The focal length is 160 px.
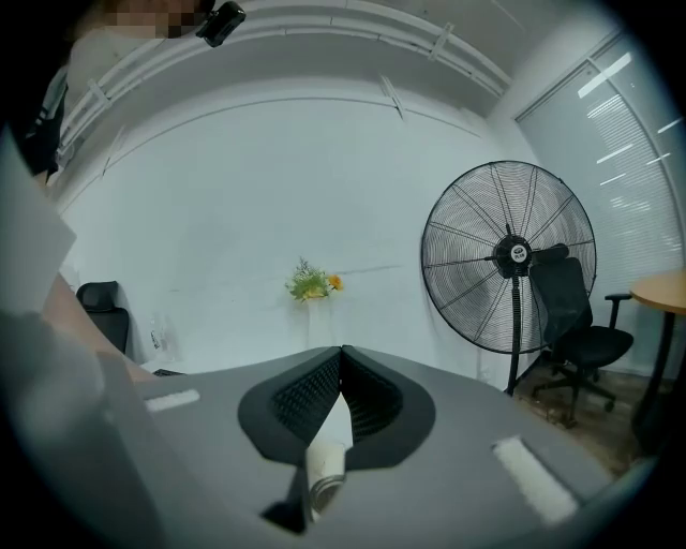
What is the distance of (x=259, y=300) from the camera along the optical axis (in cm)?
56.3

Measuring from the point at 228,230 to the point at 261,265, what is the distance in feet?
0.690

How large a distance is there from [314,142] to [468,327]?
110.3 centimetres

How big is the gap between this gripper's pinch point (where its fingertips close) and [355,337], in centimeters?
53.7

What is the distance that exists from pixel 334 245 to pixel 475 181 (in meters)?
0.653

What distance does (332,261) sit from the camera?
2.039ft

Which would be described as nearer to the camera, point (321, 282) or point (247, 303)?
point (321, 282)

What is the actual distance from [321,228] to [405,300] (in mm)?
457

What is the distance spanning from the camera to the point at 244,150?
0.610 meters

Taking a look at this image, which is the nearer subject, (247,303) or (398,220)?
(247,303)

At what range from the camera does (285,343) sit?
55.9 centimetres

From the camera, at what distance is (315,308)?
1.648 feet

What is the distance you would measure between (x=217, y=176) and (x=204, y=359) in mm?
810

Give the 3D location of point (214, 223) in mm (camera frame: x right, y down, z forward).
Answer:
(-538, -198, 561)

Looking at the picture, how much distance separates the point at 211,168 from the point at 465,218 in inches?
46.67

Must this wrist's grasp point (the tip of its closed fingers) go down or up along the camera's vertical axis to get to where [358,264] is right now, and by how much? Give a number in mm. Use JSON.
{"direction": "up", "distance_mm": 79}

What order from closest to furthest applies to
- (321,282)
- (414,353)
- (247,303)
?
1. (321,282)
2. (247,303)
3. (414,353)

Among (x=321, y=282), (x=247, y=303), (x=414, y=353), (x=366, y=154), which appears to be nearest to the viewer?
(x=321, y=282)

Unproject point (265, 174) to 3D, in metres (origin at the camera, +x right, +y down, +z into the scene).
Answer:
(-0.345, -0.428, 0.615)

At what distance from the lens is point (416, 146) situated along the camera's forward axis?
2.511 feet

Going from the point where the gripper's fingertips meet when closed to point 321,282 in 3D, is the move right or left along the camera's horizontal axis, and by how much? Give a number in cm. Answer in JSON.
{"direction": "left", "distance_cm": 6.3}

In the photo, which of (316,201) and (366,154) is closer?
(316,201)

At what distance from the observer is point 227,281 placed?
0.549 meters

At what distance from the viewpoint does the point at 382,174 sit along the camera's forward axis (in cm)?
70.1

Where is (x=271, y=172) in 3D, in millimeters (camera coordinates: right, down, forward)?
(-318, -439, 620)

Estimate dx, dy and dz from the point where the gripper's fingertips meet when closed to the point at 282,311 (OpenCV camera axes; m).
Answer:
(-0.219, 0.098, 0.465)

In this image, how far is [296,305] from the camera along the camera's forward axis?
58.2cm
